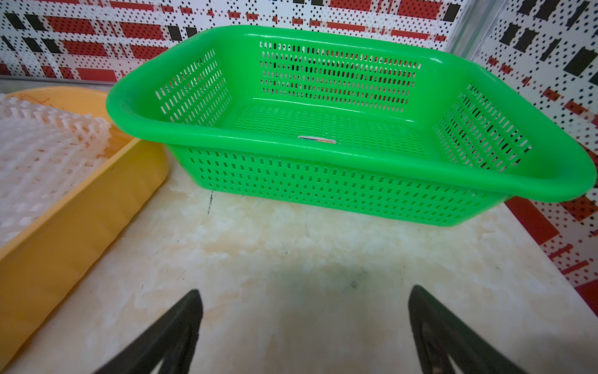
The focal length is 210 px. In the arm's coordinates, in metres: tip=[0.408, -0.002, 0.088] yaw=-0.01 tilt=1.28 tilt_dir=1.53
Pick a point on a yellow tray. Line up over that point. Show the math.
Yellow tray: pixel (117, 186)
Going straight down, the gripper lands at: (292, 345)
Gap right in the picture ≈ -0.145 m
Gap up in the picture ≈ 0.084 m
Picture right, in the arm's axes = (cos(yaw), sin(yaw)) = (cos(-0.01), sin(-0.01)) = (1.000, -0.010)
Picture up, in the arm's axes = (-sin(yaw), cos(yaw)) = (0.010, 1.000)
Move = gap right * picture right + gap up * picture up = -0.145 * (1.000, -0.010) + 0.084 * (0.010, 1.000) = (-0.144, 0.085) m
Target = tip + move = (0.408, -0.002) + (-0.144, 0.085) = (0.264, 0.083) m
Distance to move = sqrt((-0.144)^2 + 0.085^2) = 0.167 m
Lined up before moving (within 0.02 m)? 0.167 >= 0.02, so no
